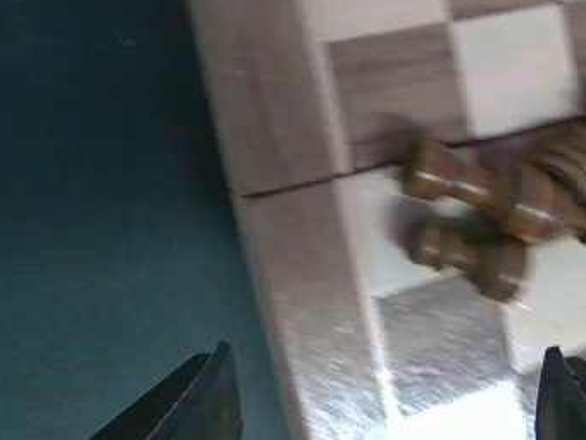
- Compared with the jaws, is the dark brown wooden chessman at <519, 197> on the left or the right?
= right
- how far ahead of the gripper tips is the dark brown wooden chessman at <519, 197> along its axis
Give it in m. Just the number.
= 0.059
